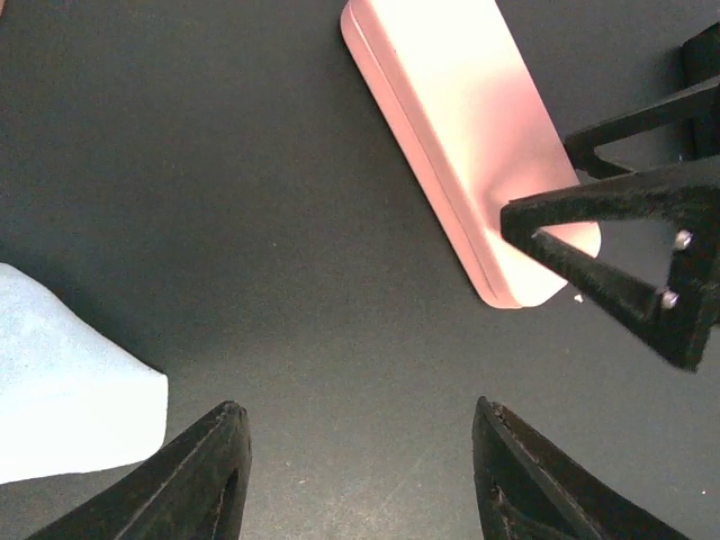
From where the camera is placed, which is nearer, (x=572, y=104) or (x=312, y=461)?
(x=312, y=461)

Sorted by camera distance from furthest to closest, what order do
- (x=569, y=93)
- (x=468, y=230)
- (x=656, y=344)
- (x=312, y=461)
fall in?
(x=569, y=93)
(x=468, y=230)
(x=312, y=461)
(x=656, y=344)

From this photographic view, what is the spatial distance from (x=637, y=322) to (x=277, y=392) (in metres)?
0.132

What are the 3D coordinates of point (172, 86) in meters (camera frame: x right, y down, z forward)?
(-0.072, -0.072, 0.168)

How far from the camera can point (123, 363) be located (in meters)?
0.144

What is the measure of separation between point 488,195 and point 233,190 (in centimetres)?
10.7

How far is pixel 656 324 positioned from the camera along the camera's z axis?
0.143 meters

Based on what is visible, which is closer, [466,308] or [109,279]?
[109,279]

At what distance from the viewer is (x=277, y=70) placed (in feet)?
0.613

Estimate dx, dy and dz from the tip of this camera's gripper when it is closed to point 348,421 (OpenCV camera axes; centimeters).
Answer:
(-0.6, 2.8, 8.7)

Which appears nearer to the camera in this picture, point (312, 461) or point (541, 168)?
point (312, 461)

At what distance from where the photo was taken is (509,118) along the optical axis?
198 mm

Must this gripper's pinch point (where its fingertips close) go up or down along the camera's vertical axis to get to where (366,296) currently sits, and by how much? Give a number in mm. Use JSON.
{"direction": "up", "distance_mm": 23}

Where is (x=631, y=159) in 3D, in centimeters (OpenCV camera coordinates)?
(17.7, -7.5, 28.6)

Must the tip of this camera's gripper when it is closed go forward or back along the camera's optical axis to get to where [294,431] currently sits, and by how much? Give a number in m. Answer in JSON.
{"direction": "forward", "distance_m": 0.077}

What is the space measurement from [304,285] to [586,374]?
0.561 ft

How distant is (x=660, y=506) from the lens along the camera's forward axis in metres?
0.260

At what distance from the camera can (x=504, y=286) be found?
0.641 feet

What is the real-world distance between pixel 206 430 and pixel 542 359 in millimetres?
200

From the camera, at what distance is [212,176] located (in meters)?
0.170

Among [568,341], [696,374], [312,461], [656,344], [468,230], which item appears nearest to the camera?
[656,344]

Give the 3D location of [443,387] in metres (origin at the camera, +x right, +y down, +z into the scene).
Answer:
(0.038, 0.053, 0.204)

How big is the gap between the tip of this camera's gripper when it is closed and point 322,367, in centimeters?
8.6

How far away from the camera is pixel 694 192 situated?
118 mm

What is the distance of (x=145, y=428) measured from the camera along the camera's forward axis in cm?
14.8

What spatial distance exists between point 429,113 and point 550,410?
163mm

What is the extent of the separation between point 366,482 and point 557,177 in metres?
0.163
